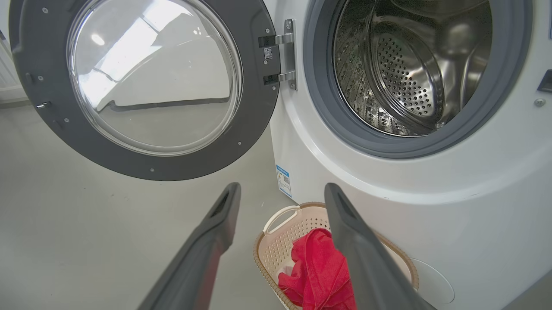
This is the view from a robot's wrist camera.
please estimate depth for the basket at column 280, row 241 502 mm.
Tell me the distance from the viewpoint to pixel column 82, row 252. 650 mm.
Distance from camera to pixel column 106, row 193 minus distance to the drum at column 409, row 64: what is it? 301 mm.
